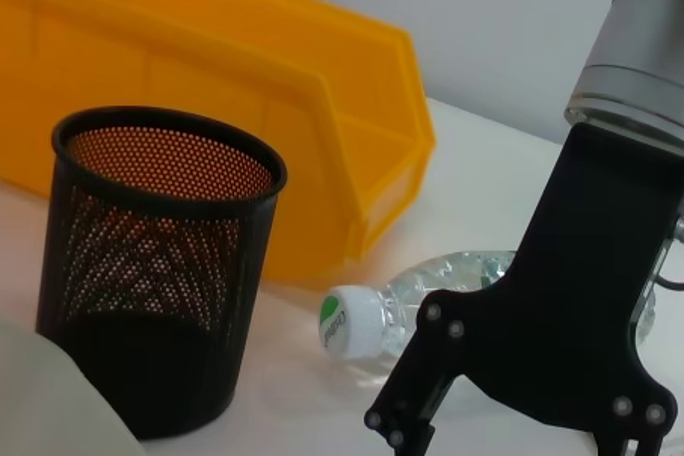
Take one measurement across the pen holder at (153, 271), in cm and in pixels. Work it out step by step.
Physical size ≈ 7.7 cm
Edge pixels: (45, 246), (256, 298)
Size in pixels = √((256 − 45)² + (298 − 246)²) = 217 px
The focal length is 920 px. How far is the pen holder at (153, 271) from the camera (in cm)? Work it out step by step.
Depth = focal length × physical size ÷ size in pixels = 920 × 7.7 ÷ 217 = 32.6 cm
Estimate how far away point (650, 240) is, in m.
0.254
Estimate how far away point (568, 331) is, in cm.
25.9
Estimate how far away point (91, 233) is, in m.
0.314
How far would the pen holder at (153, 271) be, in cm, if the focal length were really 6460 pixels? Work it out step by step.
Depth = focal length × physical size ÷ size in pixels = 6460 × 7.7 ÷ 217 = 229.2 cm
